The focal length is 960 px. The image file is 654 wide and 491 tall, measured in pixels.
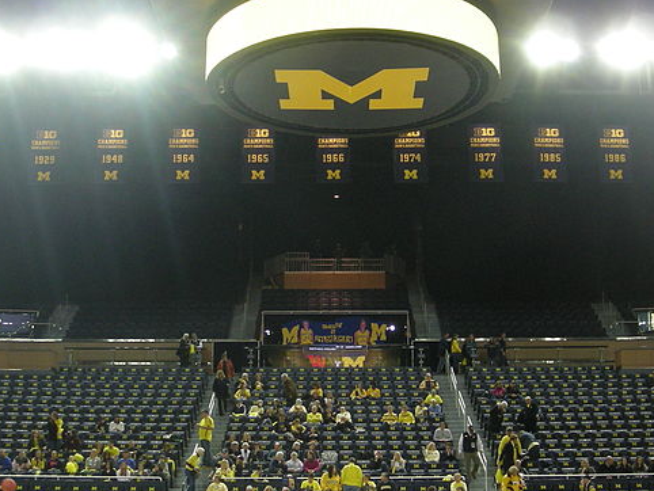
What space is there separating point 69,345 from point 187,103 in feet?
30.0

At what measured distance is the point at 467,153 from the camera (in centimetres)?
2308

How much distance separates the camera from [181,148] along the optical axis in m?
23.0

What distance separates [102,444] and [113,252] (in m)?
14.7

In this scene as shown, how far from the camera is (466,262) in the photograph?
35098 mm

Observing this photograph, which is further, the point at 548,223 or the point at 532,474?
the point at 548,223

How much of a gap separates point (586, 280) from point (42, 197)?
760 inches

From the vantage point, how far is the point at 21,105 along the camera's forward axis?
79.5 ft

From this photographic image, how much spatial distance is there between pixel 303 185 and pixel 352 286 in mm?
6662

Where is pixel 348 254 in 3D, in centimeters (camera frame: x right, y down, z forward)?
(79, 34, 3622)

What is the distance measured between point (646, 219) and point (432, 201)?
772 centimetres

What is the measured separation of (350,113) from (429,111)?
91 cm

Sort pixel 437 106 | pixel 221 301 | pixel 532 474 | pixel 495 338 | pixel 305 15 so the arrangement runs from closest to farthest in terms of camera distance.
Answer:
pixel 305 15 < pixel 437 106 < pixel 532 474 < pixel 495 338 < pixel 221 301

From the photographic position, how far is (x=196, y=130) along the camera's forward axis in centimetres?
2304

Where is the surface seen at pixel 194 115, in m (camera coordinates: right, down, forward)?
(-3.24, -3.17, 23.64)

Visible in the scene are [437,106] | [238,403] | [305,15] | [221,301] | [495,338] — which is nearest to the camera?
[305,15]

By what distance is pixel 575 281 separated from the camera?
34.8 m

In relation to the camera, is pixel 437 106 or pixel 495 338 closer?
pixel 437 106

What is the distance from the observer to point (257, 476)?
19.7 m

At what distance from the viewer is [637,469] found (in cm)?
2025

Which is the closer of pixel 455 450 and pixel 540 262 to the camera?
pixel 455 450

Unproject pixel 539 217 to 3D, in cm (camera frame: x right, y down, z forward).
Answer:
(754, -98, 3421)

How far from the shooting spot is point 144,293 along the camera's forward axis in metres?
34.9
